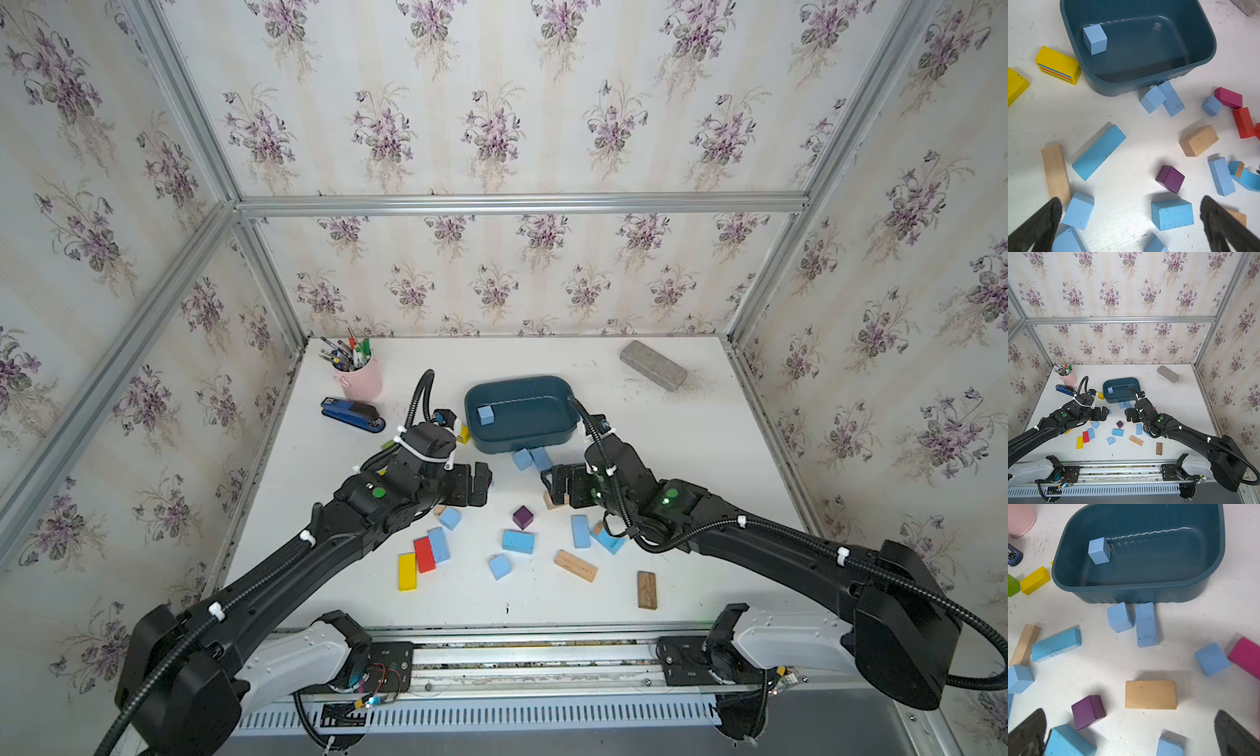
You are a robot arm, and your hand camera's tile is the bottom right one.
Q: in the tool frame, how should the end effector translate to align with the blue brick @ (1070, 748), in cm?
7.6cm to the left; 12.3cm down
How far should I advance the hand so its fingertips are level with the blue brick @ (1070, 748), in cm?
approximately 5.1cm
